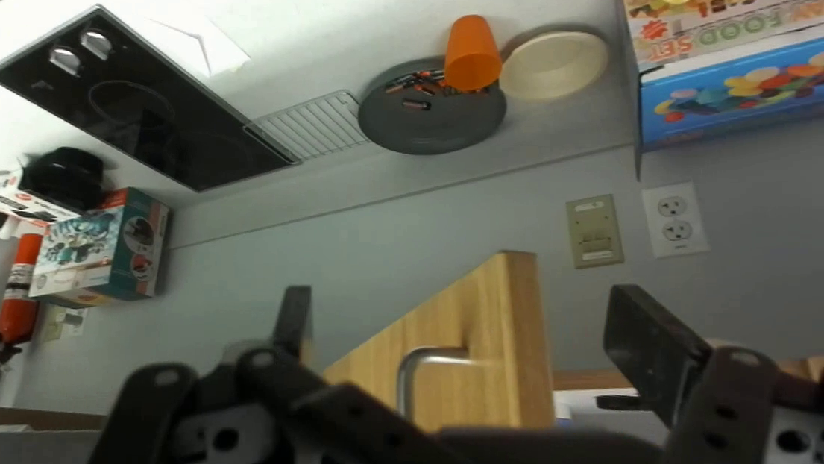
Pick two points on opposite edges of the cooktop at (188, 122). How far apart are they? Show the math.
Physical size ~ 48.6 cm
Opposite edges: (38, 39), (274, 170)
Apparent size = sqrt((274 - 38)**2 + (170 - 39)**2) = 270 px
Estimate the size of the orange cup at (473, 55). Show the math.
Physical size ~ 10.4 cm
Opposite edges: (470, 92), (478, 15)
Apparent size = sqrt((478 - 470)**2 + (92 - 15)**2) = 77 px
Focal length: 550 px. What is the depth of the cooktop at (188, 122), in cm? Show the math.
Distance from the camera = focal length * physical size / apparent size = 550 * 48.6 / 270 = 99.0 cm
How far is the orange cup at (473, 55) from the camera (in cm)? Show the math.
Distance from the camera = focal length * physical size / apparent size = 550 * 10.4 / 77 = 74.3 cm
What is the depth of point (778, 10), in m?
0.583
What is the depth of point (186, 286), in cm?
131.9
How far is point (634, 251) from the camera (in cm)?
84.1
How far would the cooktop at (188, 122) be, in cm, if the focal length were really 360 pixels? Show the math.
Distance from the camera = focal length * physical size / apparent size = 360 * 48.6 / 270 = 64.8 cm
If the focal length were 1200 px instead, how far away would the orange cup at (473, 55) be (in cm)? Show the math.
Distance from the camera = focal length * physical size / apparent size = 1200 * 10.4 / 77 = 162.1 cm
